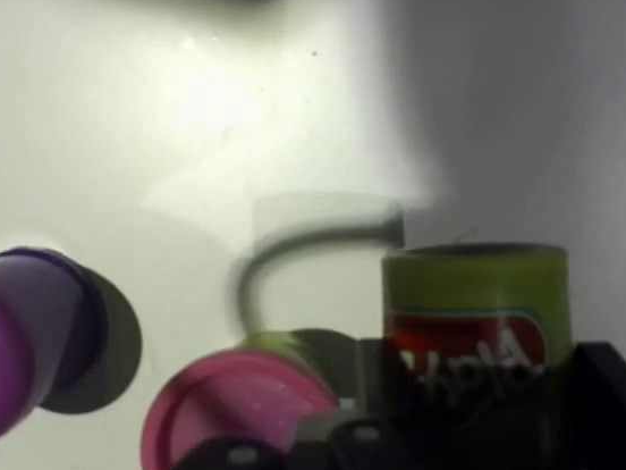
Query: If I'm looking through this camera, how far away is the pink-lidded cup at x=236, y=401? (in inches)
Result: 7.9 in.
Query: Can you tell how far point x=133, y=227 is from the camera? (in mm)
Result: 251 mm.
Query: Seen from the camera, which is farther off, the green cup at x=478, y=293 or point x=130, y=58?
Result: Point x=130, y=58.
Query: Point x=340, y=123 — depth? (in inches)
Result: 9.5 in.
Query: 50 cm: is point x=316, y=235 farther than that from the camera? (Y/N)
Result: N.
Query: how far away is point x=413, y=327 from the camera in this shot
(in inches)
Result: 6.2 in.
